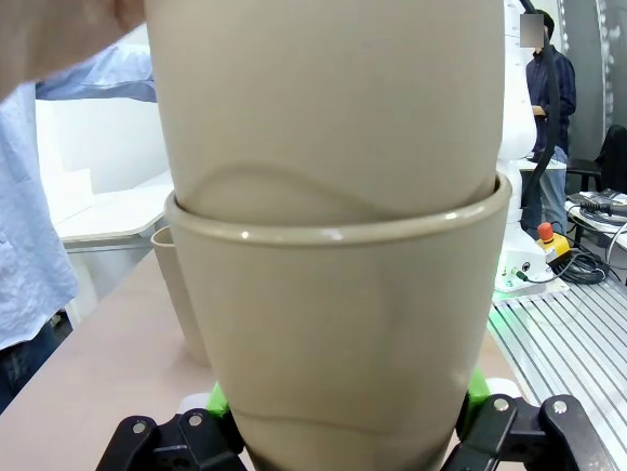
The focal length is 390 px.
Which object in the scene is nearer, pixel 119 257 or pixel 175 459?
pixel 175 459

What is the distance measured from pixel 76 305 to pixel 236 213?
7.969 ft

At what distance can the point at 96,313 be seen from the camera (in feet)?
1.89

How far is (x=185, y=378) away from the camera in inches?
16.59

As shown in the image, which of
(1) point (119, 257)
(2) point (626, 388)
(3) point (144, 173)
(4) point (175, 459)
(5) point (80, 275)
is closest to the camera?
(4) point (175, 459)

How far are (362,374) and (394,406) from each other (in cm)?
1.4

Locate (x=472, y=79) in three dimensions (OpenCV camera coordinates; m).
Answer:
(0.027, -0.026, 0.058)

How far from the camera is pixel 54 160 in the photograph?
168.7 centimetres

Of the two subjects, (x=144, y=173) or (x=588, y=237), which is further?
(x=144, y=173)

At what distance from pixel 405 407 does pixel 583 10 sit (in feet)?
12.45

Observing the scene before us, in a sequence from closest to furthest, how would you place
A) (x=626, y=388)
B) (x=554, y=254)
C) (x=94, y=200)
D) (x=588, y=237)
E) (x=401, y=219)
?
(x=401, y=219) → (x=626, y=388) → (x=554, y=254) → (x=588, y=237) → (x=94, y=200)

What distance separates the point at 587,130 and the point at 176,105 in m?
3.68

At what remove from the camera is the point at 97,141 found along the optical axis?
201.5 cm

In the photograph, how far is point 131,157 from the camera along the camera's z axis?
2.41m

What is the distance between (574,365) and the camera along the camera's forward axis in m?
0.54

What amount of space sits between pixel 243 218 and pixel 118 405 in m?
0.42

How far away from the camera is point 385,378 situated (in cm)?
7.4

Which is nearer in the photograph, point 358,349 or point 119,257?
point 358,349

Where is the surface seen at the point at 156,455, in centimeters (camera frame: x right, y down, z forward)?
(-4.1, 5.7, 8.5)

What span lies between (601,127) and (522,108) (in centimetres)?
286.2

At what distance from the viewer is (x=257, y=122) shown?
0.192ft

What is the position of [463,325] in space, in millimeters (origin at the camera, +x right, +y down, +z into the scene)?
(31, 19, 76)

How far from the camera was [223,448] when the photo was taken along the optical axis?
0.277 feet
